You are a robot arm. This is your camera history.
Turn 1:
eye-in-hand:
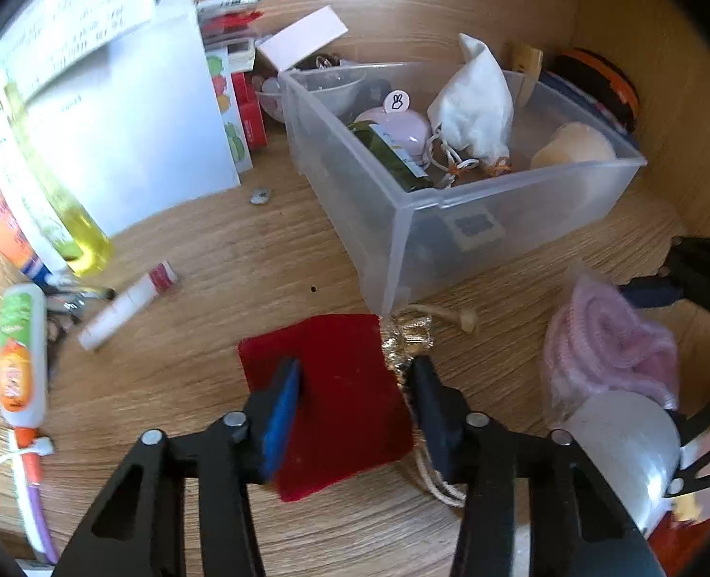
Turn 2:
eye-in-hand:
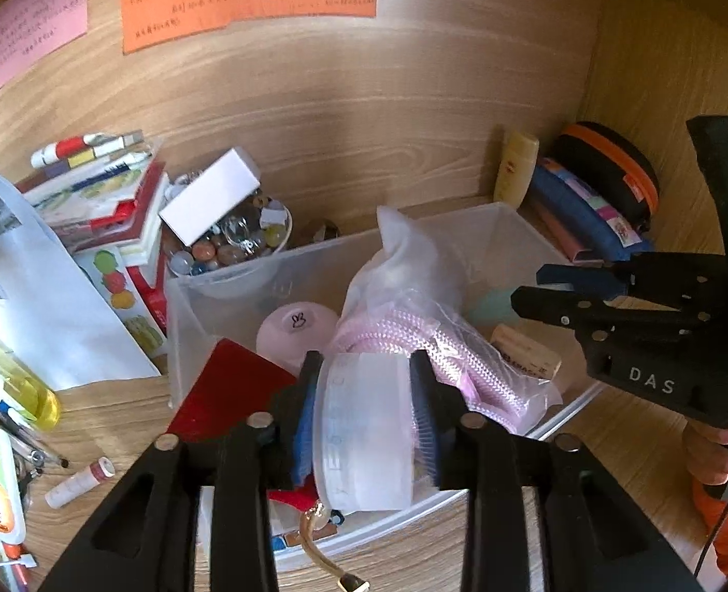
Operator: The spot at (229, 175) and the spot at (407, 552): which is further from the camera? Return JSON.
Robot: {"value": "spot at (229, 175)"}
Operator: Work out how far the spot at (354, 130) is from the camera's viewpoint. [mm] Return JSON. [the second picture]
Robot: {"value_mm": 269}
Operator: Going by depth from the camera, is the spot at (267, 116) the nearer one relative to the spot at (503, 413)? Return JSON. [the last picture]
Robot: {"value": false}
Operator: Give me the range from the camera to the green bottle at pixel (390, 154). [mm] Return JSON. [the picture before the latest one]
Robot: {"value_mm": 136}
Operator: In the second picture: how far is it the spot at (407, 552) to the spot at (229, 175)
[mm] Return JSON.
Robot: {"value_mm": 262}
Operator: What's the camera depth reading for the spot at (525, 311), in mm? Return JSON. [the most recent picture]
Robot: {"value_mm": 161}
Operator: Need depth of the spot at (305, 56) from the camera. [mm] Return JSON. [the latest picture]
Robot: {"value_mm": 202}
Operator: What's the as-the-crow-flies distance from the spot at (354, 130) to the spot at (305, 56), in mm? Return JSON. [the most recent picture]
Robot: {"value_mm": 87}
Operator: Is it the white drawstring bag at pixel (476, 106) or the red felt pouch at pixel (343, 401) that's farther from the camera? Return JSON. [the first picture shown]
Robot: {"value": "white drawstring bag"}
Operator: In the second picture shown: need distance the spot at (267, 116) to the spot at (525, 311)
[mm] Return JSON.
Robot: {"value_mm": 245}
